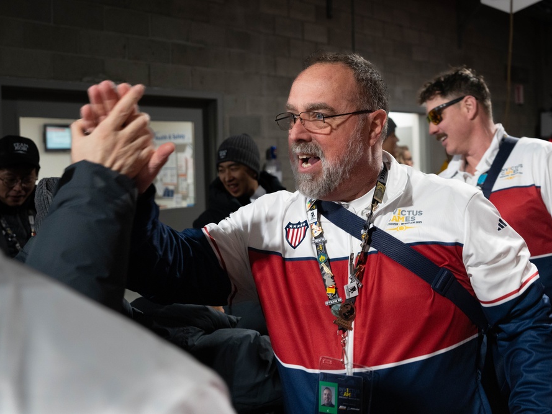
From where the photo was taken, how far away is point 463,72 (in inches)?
112

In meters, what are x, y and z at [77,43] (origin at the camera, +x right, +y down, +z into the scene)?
(-1.72, -1.42, 4.61)

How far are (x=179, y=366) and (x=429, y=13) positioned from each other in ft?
27.9

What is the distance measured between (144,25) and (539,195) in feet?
13.0

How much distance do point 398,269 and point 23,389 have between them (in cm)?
122

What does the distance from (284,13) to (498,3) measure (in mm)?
2464

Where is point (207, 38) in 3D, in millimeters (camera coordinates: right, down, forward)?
(-703, -1739, 5492)

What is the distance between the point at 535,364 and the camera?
4.84ft

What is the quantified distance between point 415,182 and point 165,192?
4224 mm

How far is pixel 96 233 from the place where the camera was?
0.80m

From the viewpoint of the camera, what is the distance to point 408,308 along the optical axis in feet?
4.79

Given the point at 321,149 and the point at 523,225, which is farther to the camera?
the point at 523,225

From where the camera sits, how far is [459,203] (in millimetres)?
1548

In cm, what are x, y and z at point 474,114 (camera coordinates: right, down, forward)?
(103, -48, 276)

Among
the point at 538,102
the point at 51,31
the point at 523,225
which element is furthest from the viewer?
the point at 538,102

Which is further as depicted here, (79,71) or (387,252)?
(79,71)

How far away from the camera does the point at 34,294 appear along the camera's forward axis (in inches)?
16.5

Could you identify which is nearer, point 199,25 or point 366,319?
point 366,319

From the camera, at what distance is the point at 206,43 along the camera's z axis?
18.0 feet

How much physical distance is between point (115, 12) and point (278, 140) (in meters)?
2.24

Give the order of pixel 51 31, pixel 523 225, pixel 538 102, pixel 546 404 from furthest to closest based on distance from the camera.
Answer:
1. pixel 538 102
2. pixel 51 31
3. pixel 523 225
4. pixel 546 404

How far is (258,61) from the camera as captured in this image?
19.5 ft

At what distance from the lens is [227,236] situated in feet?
5.49
